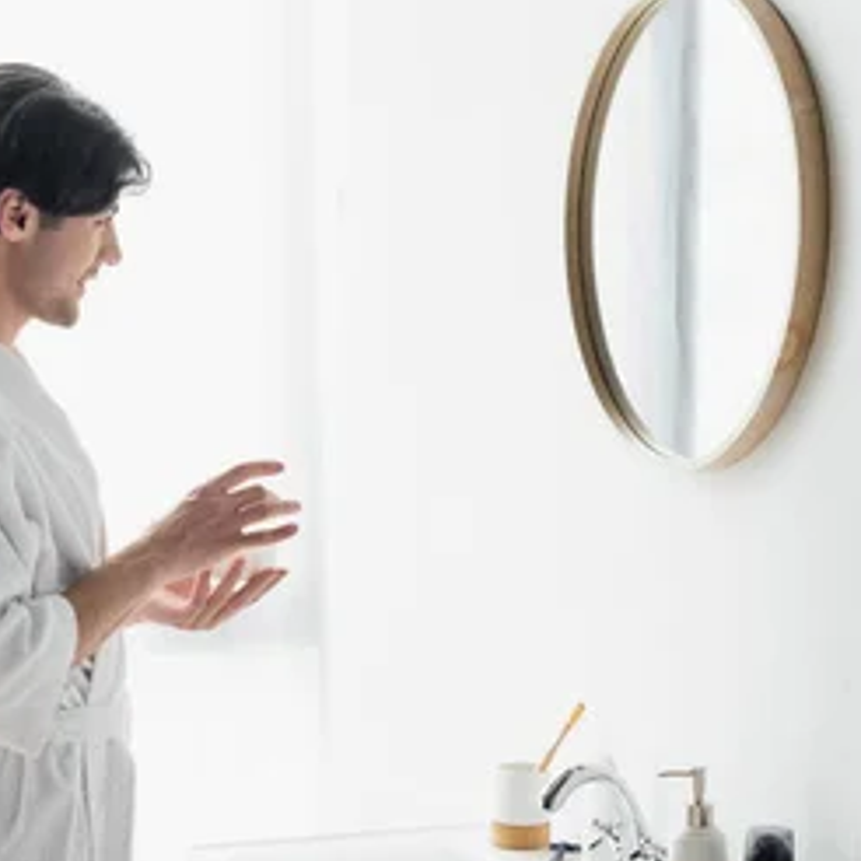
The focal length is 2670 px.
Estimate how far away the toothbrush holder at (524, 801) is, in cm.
292.0
